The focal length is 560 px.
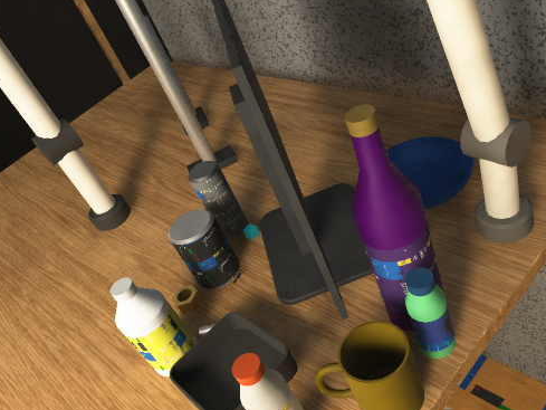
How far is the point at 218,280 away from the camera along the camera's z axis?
861 millimetres

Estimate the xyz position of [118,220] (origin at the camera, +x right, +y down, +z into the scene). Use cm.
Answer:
(-30.1, 3.2, 110.4)

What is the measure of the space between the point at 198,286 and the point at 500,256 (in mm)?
459

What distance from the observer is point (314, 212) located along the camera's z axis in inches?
35.99

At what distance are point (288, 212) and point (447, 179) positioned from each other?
10.50 inches

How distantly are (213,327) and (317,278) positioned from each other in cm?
16.3

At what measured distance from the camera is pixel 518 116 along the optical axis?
0.93 metres

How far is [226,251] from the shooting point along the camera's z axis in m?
0.85

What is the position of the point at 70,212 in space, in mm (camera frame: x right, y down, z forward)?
(-434, 18, 1221)

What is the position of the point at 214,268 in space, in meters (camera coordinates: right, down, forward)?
(-0.088, 0.097, 0.846)

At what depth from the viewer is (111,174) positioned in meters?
1.29

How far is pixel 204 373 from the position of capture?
0.75 m

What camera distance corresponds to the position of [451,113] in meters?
1.00

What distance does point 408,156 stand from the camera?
0.92m

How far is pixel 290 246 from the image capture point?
0.87 meters

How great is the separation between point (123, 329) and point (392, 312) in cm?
34.3

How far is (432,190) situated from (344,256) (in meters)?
0.18
